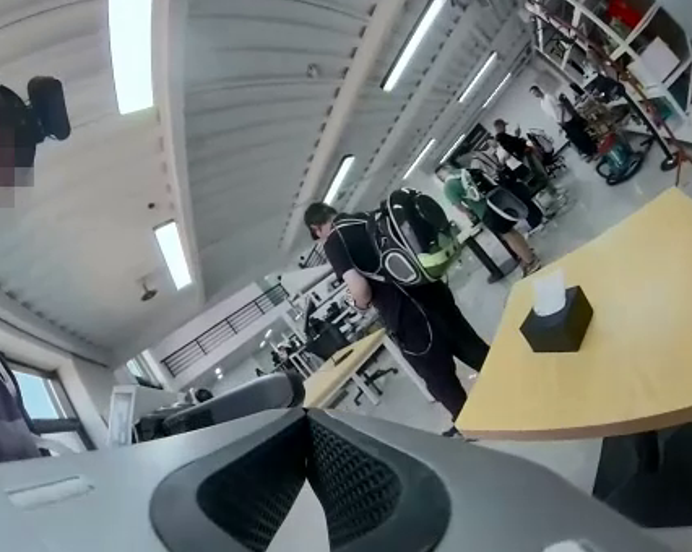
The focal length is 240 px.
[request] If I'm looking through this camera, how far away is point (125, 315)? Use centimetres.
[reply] 243 centimeters
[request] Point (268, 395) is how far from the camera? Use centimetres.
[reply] 14 centimeters
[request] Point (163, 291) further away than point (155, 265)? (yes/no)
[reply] yes
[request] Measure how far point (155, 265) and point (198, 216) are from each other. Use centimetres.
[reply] 78 centimeters
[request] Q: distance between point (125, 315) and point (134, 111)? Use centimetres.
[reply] 279 centimeters
